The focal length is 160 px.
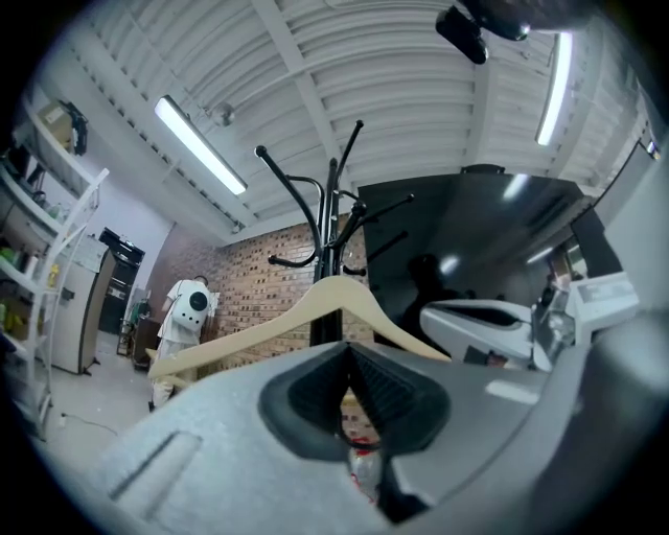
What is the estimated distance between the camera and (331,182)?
376 mm

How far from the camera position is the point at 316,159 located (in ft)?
4.698

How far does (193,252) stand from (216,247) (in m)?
0.820

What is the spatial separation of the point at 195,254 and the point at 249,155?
2075 mm

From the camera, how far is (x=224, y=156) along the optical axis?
4.141 feet

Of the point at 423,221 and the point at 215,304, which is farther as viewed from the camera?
the point at 215,304

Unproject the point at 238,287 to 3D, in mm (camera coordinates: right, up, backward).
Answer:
(-1091, -231, -1523)

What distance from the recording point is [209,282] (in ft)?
5.701

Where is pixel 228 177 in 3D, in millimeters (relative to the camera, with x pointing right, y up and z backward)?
(-985, 792, -1110)

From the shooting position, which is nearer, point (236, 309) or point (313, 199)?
point (236, 309)

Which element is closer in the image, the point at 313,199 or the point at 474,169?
the point at 474,169

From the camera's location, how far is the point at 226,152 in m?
1.230

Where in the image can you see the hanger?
(314, 309)

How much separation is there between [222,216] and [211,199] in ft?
1.010

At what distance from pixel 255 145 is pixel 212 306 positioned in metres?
1.828

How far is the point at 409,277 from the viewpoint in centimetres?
34.3

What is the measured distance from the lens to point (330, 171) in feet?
1.315

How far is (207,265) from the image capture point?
1927 mm
